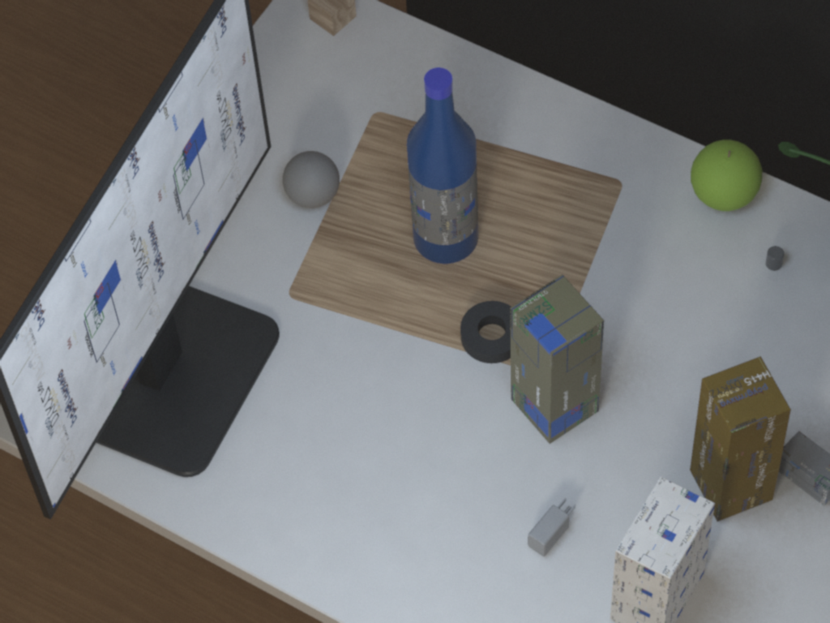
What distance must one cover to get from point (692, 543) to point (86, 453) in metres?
0.634

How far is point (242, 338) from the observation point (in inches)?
104.50

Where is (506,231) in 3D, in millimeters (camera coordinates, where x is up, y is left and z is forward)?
(93, -106, 2728)

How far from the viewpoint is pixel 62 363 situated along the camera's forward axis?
230.8 cm

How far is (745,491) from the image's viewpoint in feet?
8.159

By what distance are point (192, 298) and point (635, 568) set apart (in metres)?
0.646

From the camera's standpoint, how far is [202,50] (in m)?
2.364

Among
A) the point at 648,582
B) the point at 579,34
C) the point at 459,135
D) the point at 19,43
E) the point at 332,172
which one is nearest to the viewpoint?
the point at 648,582

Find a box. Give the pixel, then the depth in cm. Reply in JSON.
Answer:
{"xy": [556, 358], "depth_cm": 242.8}

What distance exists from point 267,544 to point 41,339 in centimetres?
41.7

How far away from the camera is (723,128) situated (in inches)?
125.33

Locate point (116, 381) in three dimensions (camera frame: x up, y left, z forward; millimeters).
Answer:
(-73, 312, 2460)

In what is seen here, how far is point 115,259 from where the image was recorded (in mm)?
2342

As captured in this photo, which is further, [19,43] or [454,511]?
[19,43]

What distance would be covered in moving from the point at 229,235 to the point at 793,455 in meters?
0.702

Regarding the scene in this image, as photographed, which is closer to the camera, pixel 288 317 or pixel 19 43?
pixel 288 317

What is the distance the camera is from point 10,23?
3723 mm

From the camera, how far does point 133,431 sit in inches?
102.26
